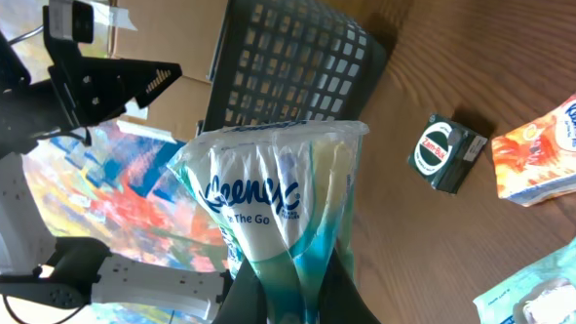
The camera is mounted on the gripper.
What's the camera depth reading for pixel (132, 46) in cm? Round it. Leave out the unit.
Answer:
88
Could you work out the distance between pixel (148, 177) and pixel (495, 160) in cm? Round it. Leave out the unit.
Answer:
108
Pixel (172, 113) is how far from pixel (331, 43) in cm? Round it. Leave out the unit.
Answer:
64
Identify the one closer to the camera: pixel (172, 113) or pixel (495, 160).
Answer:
pixel (495, 160)
